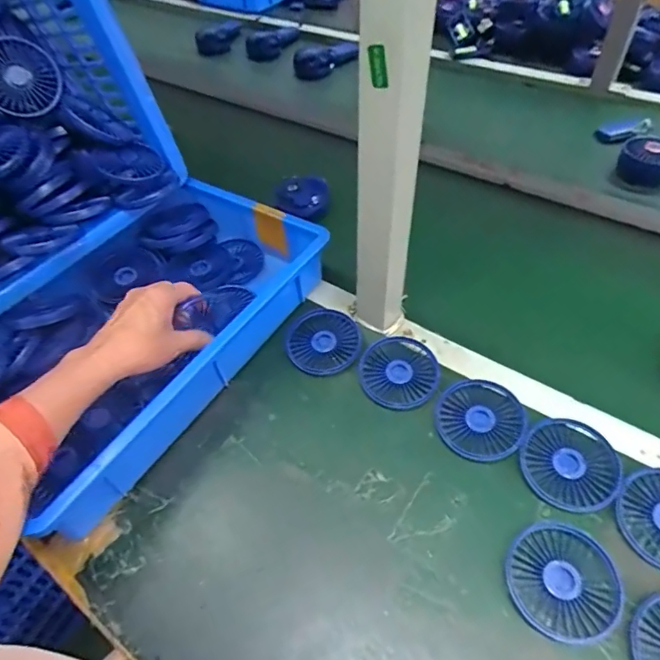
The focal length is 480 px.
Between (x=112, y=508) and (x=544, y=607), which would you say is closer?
(x=544, y=607)

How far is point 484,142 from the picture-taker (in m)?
1.14

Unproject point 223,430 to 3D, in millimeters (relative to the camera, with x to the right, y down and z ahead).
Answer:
(-116, 109, 522)

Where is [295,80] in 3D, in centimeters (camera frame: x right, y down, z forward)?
(-8.7, -62.1, 119.1)

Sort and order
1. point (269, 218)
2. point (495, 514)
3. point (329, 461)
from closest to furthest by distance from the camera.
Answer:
1. point (495, 514)
2. point (329, 461)
3. point (269, 218)

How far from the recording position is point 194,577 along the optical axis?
43.7 cm

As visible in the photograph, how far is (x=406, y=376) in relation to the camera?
0.53m

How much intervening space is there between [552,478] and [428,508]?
12.0cm

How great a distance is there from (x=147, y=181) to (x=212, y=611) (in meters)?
0.50

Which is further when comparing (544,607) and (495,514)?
(495,514)

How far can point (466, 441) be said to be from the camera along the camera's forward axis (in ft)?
1.60

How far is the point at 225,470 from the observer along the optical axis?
0.49 meters

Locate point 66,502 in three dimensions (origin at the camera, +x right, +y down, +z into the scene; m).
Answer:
(-0.222, 0.145, 0.403)

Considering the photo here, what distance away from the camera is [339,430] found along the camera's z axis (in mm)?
513

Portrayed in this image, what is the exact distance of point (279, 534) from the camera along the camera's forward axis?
1.489 ft

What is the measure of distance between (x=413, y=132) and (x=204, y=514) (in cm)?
40.5

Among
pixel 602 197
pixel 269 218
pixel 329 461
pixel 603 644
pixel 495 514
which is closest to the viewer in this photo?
pixel 603 644

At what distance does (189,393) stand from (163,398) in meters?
0.04

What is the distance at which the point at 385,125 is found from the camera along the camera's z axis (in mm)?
396

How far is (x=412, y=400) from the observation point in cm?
51.9

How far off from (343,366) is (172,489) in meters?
0.22

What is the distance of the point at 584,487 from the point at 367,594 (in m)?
0.22
